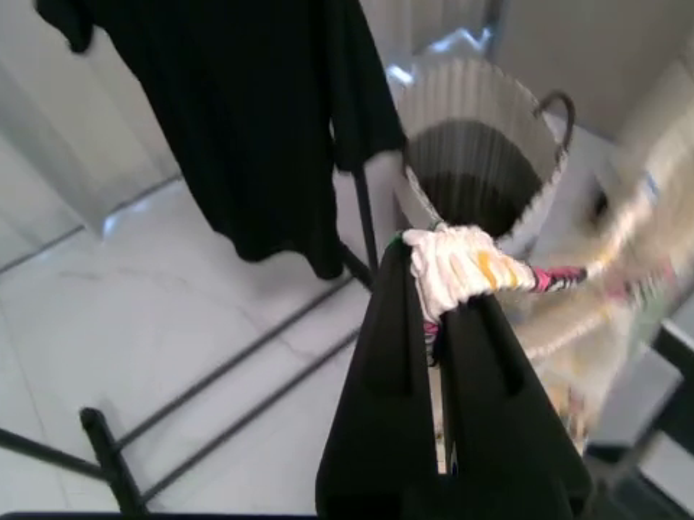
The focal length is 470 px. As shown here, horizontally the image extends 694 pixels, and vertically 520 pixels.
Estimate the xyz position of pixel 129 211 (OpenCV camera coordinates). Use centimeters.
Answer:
(-67.2, -15.0, 150.4)

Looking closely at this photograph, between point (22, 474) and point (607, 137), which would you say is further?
point (607, 137)

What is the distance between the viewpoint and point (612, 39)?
1.280m

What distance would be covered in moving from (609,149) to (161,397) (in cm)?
147.0

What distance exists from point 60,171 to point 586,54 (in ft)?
5.107

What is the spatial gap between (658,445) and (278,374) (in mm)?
816

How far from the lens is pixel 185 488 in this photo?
98.7cm

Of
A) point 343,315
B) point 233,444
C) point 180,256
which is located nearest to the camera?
point 233,444

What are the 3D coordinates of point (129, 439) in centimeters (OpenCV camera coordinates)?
(-47.9, 40.0, 106.7)

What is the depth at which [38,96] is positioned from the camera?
1.234m

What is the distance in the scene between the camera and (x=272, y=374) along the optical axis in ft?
3.659

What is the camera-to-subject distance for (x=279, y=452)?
100.5 centimetres

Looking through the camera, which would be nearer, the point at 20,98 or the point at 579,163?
the point at 20,98

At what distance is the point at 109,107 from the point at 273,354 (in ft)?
2.765

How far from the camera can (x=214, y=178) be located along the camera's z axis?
2.301 ft

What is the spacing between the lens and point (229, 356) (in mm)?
1161

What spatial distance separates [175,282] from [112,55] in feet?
2.035

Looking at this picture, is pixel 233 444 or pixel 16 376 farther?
pixel 16 376

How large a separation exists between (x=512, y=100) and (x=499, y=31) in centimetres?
75.9

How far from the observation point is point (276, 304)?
48.49 inches

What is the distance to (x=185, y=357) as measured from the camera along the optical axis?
1177 millimetres

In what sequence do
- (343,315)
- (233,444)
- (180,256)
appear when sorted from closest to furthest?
(233,444) < (343,315) < (180,256)

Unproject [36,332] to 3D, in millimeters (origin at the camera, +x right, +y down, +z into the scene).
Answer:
(-813, 193, 1286)
